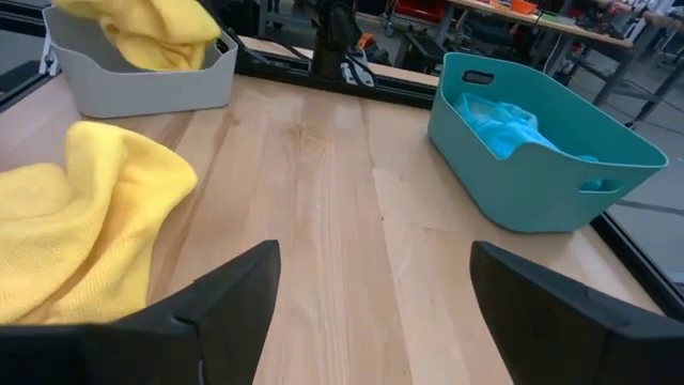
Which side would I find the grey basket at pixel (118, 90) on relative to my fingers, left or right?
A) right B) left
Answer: B
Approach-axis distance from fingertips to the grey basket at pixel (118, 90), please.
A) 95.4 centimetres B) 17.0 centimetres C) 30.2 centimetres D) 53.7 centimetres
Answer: C
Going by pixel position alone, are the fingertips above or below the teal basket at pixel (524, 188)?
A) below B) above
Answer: A
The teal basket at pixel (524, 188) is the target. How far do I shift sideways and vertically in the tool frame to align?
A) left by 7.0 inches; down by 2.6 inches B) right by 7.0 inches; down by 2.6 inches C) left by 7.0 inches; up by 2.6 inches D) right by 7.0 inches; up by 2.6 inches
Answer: B
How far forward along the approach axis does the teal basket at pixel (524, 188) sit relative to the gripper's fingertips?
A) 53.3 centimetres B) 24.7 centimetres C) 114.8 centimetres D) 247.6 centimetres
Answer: B
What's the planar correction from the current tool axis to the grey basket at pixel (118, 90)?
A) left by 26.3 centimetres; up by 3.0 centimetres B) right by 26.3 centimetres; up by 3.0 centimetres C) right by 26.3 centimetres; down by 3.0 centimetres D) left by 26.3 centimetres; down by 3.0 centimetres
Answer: A
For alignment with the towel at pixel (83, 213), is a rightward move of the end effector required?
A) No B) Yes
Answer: A
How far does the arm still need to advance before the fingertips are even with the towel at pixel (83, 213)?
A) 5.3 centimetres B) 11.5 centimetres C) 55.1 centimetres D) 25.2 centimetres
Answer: B
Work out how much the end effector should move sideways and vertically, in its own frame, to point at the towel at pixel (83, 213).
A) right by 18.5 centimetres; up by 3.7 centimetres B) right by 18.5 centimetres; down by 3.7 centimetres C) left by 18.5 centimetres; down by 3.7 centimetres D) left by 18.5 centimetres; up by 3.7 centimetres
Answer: C
